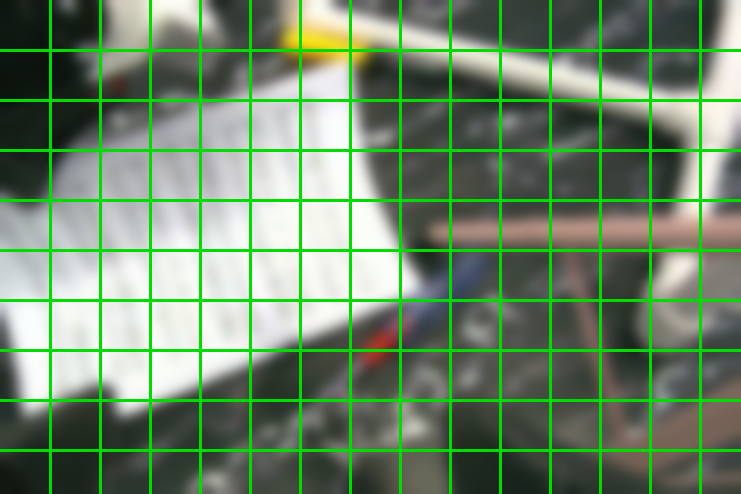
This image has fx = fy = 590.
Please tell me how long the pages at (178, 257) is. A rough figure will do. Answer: The physical length of the pages at (178, 257) comes to roughly 12 inches.
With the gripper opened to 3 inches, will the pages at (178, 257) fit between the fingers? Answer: no
